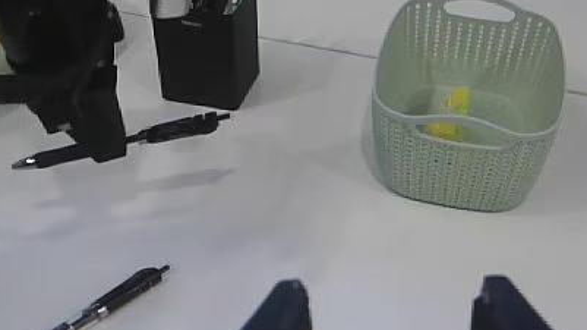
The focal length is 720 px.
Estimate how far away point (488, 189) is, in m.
0.574
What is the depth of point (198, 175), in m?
0.607
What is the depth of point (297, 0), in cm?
86.2
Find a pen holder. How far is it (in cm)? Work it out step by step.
Pixel: (208, 50)
Opposite edges: (157, 53), (256, 46)
Apparent size = √((256 - 157)² + (53 - 46)²) = 99 px
Real size ≈ 9.2 cm
Distance = focal length · real size / apparent size = 720 · 9.2 / 99 = 66.9 cm
